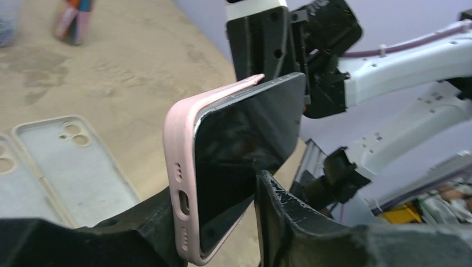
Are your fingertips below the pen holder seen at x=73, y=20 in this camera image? Yes.
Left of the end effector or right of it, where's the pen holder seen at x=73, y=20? My answer: left.
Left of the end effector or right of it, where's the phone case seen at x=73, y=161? My answer: left.
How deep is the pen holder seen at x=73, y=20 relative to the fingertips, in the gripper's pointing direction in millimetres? Close to 283 millimeters.
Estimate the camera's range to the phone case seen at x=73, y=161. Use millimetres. Depth: 276 millimeters.
